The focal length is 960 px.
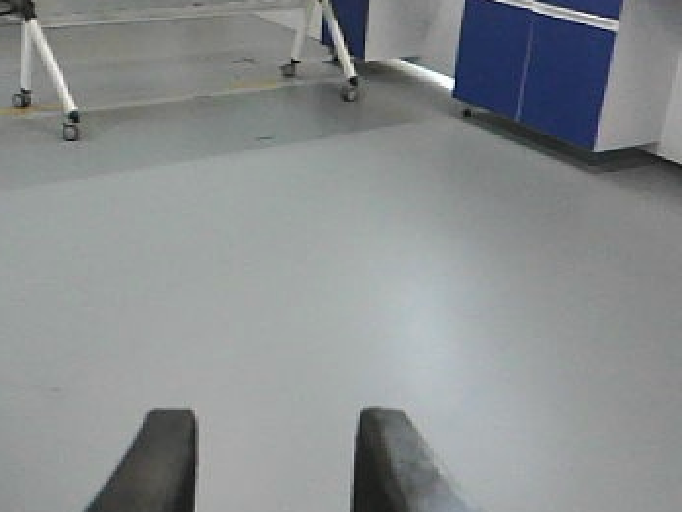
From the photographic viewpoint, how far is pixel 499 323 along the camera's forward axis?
245.9 centimetres

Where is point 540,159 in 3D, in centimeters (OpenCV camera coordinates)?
(73.4, -36.0, 366.4)

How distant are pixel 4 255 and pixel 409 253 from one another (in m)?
1.14

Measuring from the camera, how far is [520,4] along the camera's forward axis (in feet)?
12.00

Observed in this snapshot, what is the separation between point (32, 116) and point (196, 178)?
3.089 ft

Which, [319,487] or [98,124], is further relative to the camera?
[98,124]

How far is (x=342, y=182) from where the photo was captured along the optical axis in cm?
330.2

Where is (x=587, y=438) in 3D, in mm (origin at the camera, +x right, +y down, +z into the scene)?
(494, 370, 2016)

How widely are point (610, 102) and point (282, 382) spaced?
1.87 metres

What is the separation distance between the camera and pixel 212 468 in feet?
5.97

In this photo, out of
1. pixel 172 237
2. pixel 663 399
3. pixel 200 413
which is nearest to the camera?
pixel 200 413

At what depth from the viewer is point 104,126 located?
371.6 cm

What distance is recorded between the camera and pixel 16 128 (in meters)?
3.63

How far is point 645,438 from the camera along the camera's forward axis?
202.9 cm

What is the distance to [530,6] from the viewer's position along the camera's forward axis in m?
3.62

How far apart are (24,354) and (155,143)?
5.047 feet

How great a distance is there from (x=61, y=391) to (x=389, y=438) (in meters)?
2.03

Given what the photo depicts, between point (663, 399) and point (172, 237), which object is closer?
point (663, 399)

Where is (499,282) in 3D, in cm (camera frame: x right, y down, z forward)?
(42.6, 7.1, 267.3)

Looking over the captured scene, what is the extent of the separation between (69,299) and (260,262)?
0.55 metres

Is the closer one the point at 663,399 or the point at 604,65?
the point at 663,399

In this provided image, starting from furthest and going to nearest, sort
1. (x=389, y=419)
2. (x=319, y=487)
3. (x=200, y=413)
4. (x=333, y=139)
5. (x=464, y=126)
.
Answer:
(x=464, y=126) → (x=333, y=139) → (x=200, y=413) → (x=319, y=487) → (x=389, y=419)

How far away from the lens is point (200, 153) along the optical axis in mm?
3480
